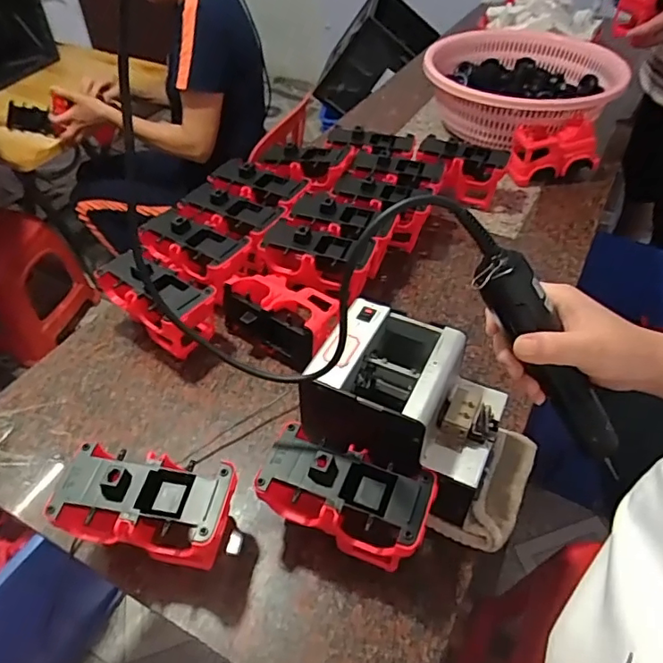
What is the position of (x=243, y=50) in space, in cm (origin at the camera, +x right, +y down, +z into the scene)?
(-20.5, -65.4, 125.5)

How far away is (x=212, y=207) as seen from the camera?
0.81 meters

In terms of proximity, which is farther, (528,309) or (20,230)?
(20,230)

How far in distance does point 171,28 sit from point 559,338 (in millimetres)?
1367

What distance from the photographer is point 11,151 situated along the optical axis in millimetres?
1376

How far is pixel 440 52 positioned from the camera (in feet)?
3.86

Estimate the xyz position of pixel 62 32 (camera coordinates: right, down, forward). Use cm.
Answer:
(-108.2, -120.1, 216.6)

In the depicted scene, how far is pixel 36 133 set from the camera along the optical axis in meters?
1.43

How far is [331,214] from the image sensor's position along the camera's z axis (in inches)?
31.54

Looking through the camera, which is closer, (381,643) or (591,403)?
(591,403)

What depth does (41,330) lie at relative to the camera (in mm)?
1644

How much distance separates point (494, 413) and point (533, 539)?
84.9 cm

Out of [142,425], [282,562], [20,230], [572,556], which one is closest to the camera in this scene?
[282,562]

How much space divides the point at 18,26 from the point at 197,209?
5.009 ft

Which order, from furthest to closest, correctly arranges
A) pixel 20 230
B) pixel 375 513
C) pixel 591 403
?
1. pixel 20 230
2. pixel 375 513
3. pixel 591 403

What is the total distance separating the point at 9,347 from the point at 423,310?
4.466ft

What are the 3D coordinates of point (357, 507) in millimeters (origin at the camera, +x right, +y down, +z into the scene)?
(23, 154, 471)

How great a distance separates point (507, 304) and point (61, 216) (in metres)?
1.89

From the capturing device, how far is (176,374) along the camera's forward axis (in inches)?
27.26

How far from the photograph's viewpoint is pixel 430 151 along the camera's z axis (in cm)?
92.8

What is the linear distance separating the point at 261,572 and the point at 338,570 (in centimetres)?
7.4

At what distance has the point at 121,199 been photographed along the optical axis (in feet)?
5.06

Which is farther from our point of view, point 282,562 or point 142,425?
point 142,425
